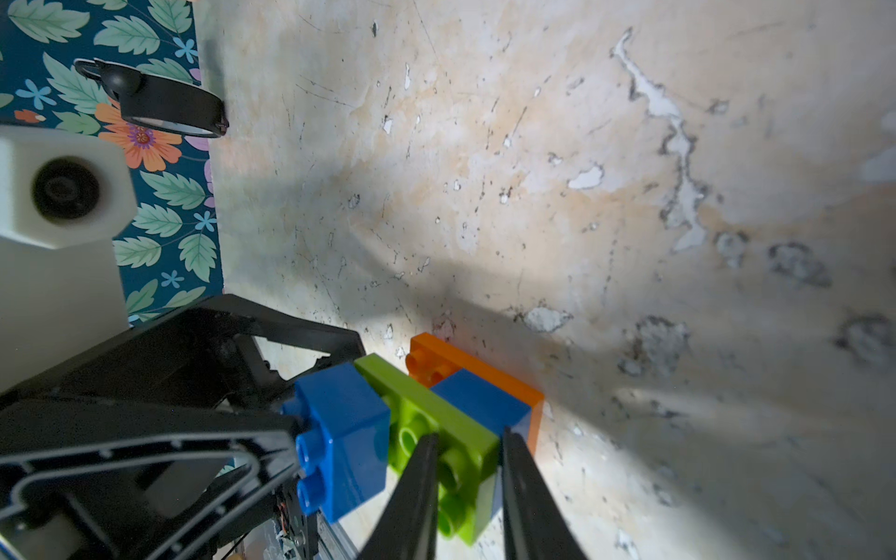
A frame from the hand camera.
**Question:** How far apart are the jaw tips and the blue brick located at (x=343, y=448) (cm)? No need to be exact. Write numbers in words.
**Answer:** three centimetres

**Question:** Distance from the jaw tips to the orange brick located at (x=434, y=360) along the approach axis (cm)? No need to be exact. Write numbers in words.
**Answer:** four centimetres

**Question:** From the wrist camera view, is the lime-green brick located at (x=424, y=415) on the gripper's left side? Yes or no?
**Answer:** yes

**Question:** Would you say the orange brick located at (x=434, y=360) is left or right of the gripper?
**Answer:** left

